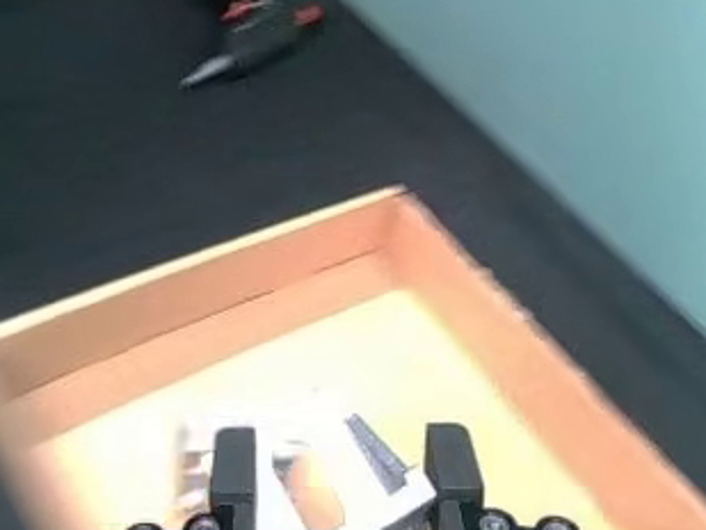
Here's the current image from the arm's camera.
- Taking depth into account, what's the distance between the point at [560, 126] and the point at [1, 138]?
- Roughly 558 millimetres
- Taking depth into account, what's the distance between the point at [231, 39] and the point at [325, 366]?
- Roughly 204 millimetres
- Taking depth into account, what's the distance between the point at [652, 202] and the point at [677, 188]?
- Roughly 29 millimetres
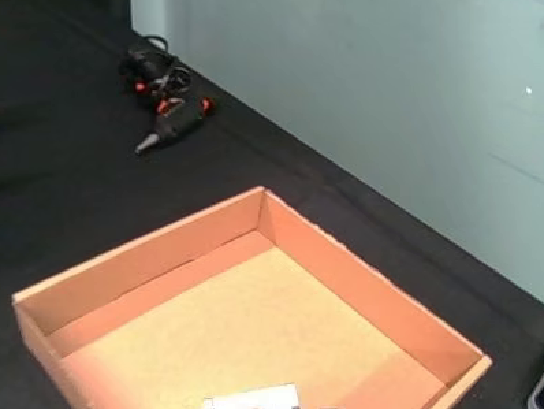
- Taking depth into account, what's the distance between the point at [491, 282] and the point at [178, 4]?
- Roughly 871 millimetres
- Taking depth into account, what's the distance between the point at [382, 226] and the point at [265, 107]?
- Roughly 570 millimetres
- Taking depth into account, what's the distance between the point at [161, 311] and the point at [172, 34]?
- Roughly 896 millimetres
